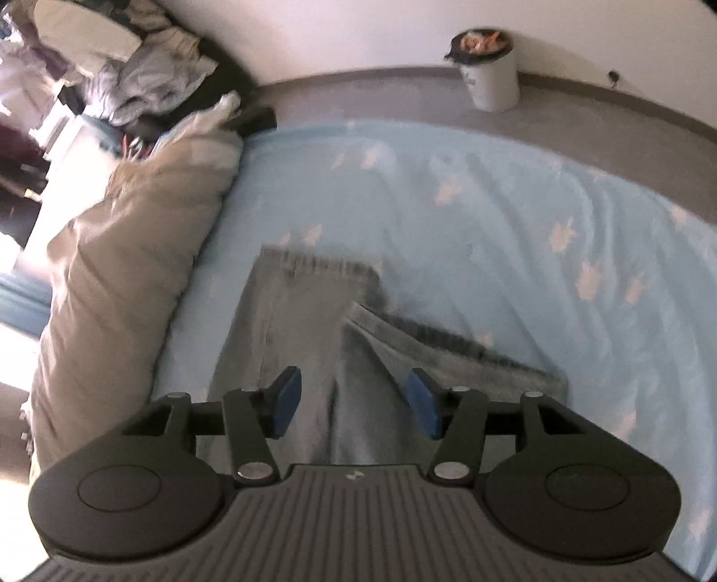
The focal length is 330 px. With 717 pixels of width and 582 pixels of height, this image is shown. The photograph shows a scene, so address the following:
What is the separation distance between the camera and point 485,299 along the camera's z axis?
0.288 meters

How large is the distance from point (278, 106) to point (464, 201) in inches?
67.35

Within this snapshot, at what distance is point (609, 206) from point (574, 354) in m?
0.154

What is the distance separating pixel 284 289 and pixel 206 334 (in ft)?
0.524

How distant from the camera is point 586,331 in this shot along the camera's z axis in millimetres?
234

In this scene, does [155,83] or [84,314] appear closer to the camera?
[84,314]

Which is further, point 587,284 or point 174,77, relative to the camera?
point 174,77

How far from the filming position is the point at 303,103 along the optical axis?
1534 mm

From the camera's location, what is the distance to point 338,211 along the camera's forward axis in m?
0.407

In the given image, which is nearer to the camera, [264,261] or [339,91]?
[264,261]

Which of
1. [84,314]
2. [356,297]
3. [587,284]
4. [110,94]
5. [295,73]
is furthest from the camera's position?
[295,73]

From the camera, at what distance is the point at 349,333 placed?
319 millimetres

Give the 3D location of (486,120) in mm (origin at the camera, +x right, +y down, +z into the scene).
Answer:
(444, -586, 976)

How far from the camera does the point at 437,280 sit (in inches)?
12.50

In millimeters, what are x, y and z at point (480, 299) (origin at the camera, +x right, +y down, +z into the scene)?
(112, 9, 291)

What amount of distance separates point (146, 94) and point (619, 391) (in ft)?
6.608

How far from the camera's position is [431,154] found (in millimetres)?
373

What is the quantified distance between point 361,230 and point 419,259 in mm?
83

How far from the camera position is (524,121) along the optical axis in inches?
35.47

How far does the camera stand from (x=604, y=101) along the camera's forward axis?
76.3 cm

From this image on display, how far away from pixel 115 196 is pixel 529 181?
0.622 m

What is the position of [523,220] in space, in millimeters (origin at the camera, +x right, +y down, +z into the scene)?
(164, -69, 297)

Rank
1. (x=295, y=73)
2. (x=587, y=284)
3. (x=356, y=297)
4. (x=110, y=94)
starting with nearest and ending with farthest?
(x=587, y=284) → (x=356, y=297) → (x=110, y=94) → (x=295, y=73)
